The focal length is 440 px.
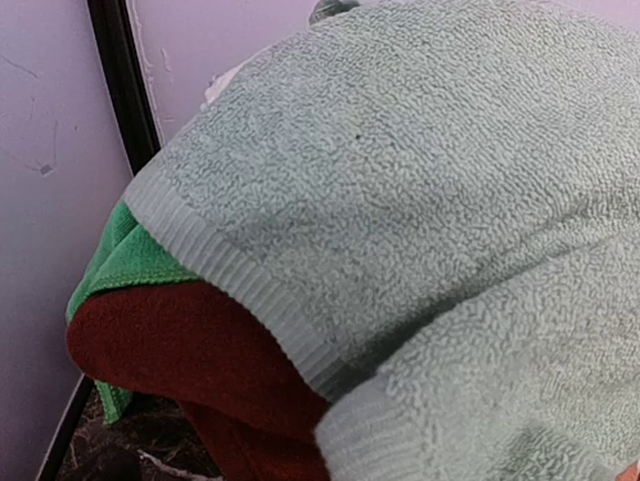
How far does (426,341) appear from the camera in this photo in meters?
0.081

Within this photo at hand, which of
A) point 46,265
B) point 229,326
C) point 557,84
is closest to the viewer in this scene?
point 557,84

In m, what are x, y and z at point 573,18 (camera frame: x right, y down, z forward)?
(0.076, -0.066, 0.105)

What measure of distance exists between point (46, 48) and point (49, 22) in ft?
0.086

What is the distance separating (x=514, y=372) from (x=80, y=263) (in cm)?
36.0

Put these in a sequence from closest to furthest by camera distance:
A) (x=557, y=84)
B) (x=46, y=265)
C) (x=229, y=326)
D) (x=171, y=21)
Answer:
1. (x=557, y=84)
2. (x=229, y=326)
3. (x=46, y=265)
4. (x=171, y=21)

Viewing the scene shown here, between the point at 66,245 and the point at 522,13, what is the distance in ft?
1.159

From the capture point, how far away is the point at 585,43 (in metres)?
0.103

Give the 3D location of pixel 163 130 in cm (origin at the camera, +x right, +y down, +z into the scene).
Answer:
(-17.2, -12.1, 45.5)

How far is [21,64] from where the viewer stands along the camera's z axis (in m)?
0.266

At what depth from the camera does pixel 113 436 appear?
0.222 m

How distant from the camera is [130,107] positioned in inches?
16.36

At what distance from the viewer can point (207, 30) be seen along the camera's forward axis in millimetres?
396

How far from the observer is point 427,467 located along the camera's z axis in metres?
0.067

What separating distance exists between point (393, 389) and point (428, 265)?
0.041 metres

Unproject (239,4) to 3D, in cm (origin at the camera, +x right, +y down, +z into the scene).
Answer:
(-7.7, -22.9, 38.2)

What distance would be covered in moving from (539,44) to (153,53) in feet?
1.333

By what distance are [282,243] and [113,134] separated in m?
0.371

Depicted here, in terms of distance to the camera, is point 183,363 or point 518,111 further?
point 183,363

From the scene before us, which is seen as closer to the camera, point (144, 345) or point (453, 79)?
point (453, 79)

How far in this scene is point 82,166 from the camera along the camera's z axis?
35.7cm

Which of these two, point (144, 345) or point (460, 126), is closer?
point (460, 126)

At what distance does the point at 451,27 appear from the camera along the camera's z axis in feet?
0.380
